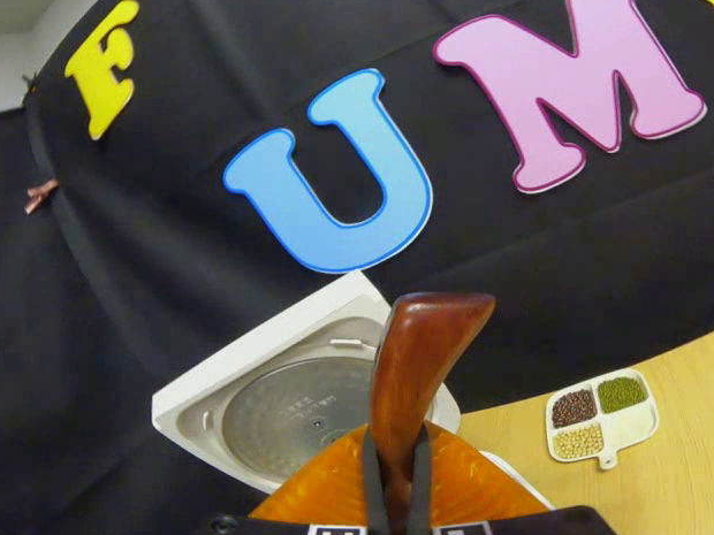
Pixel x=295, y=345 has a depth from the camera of 25.4 centimetres.
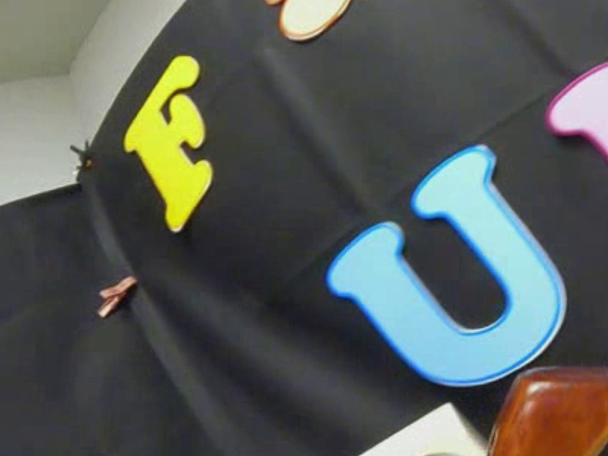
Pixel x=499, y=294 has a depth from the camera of 57.6 centimetres.
